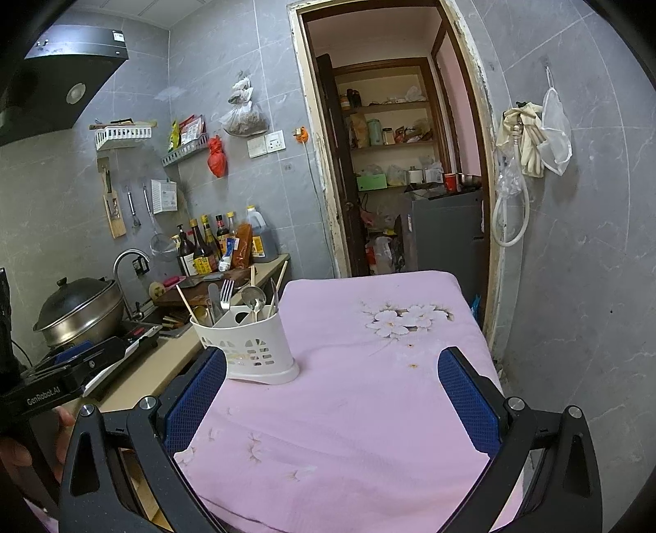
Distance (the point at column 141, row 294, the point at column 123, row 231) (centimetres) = 28.3
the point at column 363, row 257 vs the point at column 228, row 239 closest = point at column 228, row 239
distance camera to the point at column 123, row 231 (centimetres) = 77.1
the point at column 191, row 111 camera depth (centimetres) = 93.6
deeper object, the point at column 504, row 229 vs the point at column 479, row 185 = point at column 479, row 185
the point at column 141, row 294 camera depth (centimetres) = 86.2
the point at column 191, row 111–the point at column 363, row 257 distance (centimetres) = 151.2
